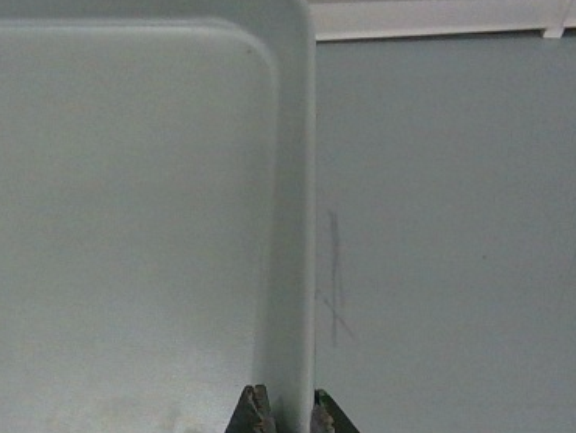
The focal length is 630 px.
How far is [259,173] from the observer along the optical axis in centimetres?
13.4

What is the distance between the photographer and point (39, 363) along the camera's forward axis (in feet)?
0.359

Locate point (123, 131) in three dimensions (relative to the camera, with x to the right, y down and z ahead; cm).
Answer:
(-3.8, -2.0, 14.2)

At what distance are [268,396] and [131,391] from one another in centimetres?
2.5

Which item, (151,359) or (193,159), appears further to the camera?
(193,159)

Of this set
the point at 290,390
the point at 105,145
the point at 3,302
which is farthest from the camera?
the point at 105,145

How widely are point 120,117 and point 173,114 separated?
0.041 feet

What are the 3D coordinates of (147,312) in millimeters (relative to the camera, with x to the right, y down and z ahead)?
(-27, 18, 114)

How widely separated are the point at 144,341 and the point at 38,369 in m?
0.020

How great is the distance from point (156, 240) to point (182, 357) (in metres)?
0.026

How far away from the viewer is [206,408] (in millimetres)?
102

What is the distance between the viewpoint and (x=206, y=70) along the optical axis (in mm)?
153

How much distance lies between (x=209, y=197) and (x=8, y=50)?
7.3cm

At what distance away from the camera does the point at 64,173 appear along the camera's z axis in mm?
133

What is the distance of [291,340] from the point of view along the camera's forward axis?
9.5 centimetres

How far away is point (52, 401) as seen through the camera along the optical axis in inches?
4.12

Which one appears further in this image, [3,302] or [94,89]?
[94,89]

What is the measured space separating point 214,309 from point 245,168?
34mm

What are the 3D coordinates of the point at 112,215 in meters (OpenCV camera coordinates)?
(-0.036, 0.000, 0.126)

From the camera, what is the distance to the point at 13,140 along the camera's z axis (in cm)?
13.9

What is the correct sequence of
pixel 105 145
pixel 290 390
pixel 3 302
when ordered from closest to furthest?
pixel 290 390
pixel 3 302
pixel 105 145

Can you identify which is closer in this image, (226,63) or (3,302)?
(3,302)

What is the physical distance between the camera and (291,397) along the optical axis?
0.089 m
